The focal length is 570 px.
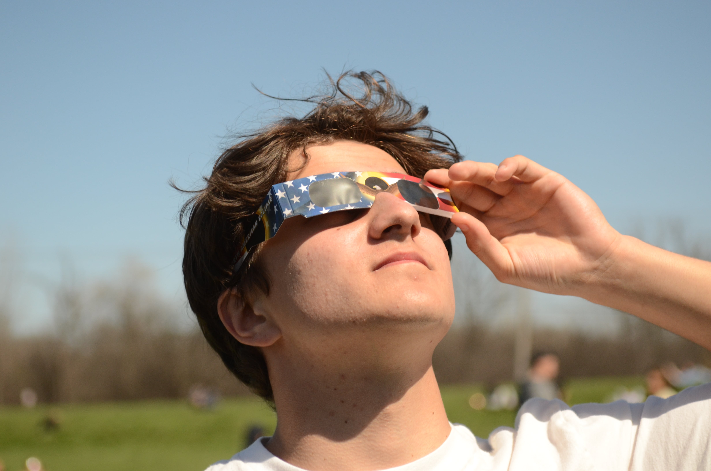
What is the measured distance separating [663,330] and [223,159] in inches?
972

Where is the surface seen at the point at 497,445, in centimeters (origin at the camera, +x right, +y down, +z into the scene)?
(56, 82, 223)

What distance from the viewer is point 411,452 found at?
2.13m

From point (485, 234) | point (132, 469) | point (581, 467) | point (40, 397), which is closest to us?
point (581, 467)

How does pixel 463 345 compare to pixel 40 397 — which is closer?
pixel 40 397

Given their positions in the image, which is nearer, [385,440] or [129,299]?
[385,440]

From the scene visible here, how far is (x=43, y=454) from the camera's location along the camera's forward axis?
15.1m

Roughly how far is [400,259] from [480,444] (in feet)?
2.85

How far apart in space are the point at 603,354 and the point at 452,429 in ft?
79.8

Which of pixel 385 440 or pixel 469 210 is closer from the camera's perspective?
pixel 385 440

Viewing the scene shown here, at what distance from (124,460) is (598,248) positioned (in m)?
14.6

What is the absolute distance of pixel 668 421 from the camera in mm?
1961

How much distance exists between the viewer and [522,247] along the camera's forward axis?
2.36 meters

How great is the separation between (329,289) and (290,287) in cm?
20

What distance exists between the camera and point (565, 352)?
24047mm

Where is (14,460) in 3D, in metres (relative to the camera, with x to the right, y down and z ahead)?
(-8.55, 5.63, 14.26)

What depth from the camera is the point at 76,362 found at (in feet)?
73.9

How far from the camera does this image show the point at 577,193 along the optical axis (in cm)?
230

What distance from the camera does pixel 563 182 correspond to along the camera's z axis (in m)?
2.31

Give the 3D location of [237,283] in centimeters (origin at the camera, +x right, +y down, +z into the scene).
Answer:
(-53, 21, 254)

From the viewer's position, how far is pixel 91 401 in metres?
22.1

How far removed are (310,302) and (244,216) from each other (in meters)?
0.63

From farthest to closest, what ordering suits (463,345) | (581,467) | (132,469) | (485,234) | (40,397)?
(463,345)
(40,397)
(132,469)
(485,234)
(581,467)
